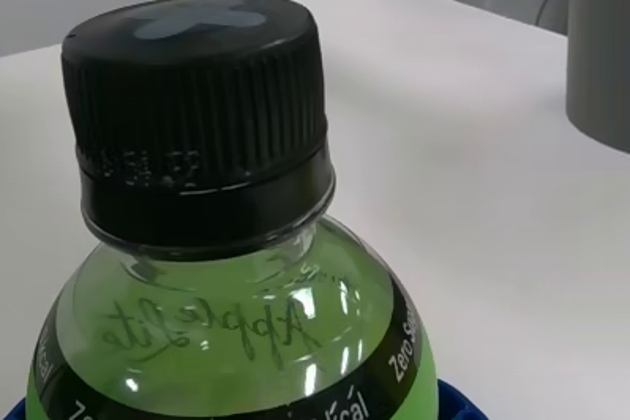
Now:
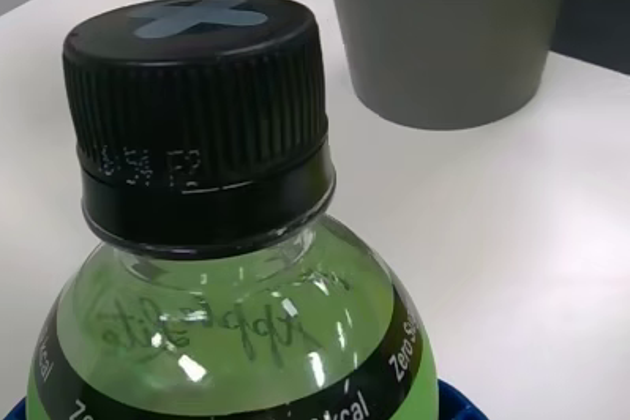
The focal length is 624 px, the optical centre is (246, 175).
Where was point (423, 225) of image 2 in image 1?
out of view
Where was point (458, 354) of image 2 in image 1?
out of view
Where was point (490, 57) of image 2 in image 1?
out of view
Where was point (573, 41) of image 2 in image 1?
out of view
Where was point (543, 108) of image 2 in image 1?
out of view
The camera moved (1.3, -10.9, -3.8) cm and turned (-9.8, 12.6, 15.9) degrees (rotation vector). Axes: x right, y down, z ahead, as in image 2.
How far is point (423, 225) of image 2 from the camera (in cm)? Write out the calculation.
Match in image 1: out of view, so can't triangulate
Estimated depth ≈ 42.2 cm
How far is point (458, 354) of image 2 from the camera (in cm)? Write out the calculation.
Match in image 1: out of view, so can't triangulate
Estimated depth ≈ 34.9 cm
